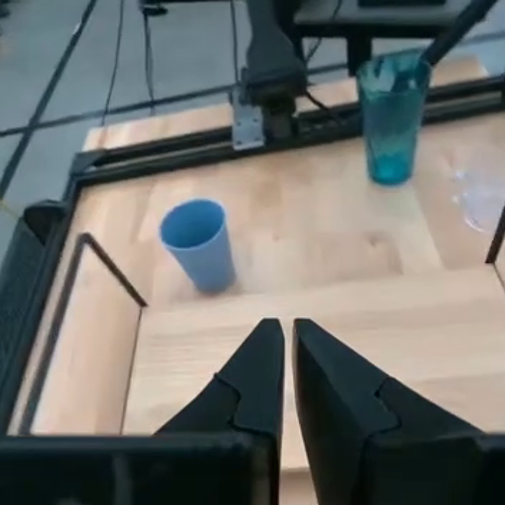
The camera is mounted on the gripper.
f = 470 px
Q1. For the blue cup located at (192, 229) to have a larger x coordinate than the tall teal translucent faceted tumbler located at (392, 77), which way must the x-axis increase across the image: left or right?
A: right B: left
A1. B: left

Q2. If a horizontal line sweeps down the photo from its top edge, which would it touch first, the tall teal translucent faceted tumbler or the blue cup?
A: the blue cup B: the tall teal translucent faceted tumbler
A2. B: the tall teal translucent faceted tumbler

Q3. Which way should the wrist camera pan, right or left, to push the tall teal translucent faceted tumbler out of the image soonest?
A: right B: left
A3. B: left

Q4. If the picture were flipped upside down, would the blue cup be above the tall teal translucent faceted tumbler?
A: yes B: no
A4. A: yes

